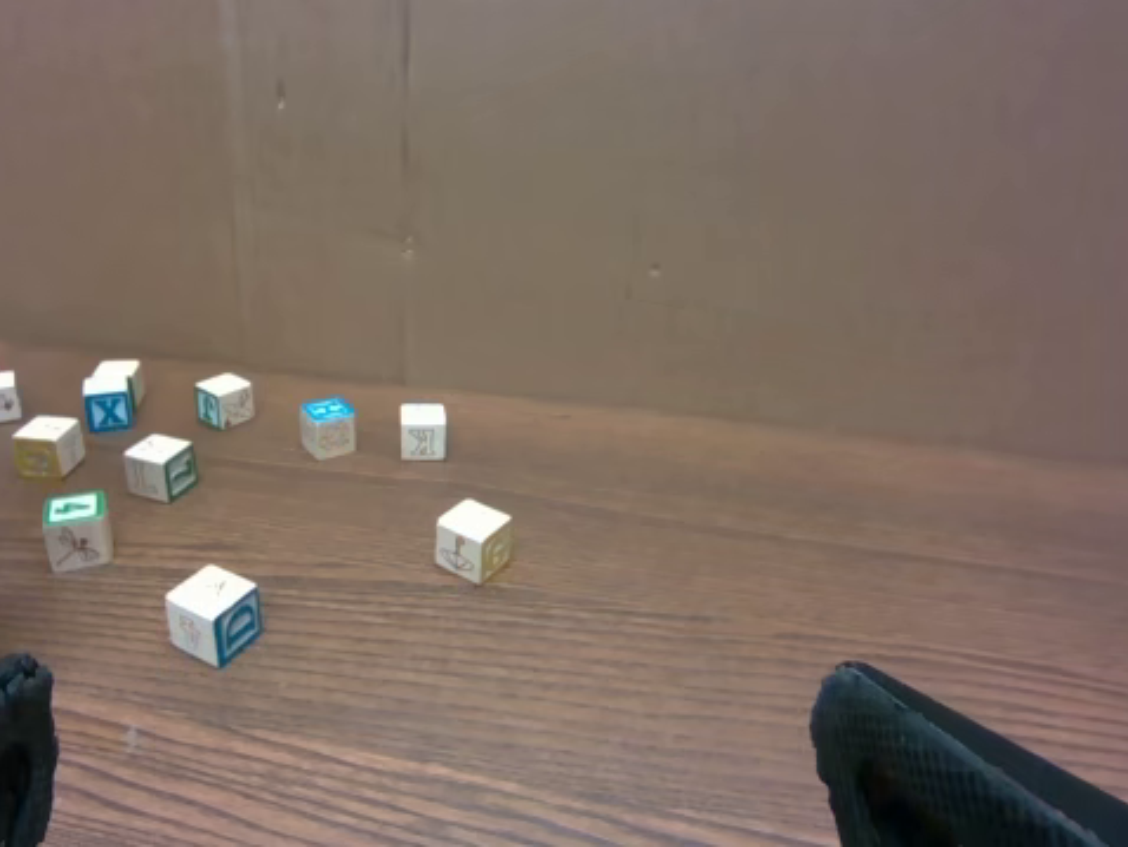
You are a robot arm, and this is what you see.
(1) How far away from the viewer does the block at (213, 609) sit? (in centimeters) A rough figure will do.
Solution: 34 cm
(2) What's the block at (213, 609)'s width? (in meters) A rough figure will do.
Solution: 0.04 m
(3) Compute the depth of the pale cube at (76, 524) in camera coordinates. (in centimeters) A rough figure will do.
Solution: 40 cm
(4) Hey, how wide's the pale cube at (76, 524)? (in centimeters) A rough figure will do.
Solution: 3 cm
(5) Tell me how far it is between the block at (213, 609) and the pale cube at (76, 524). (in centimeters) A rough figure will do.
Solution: 11 cm
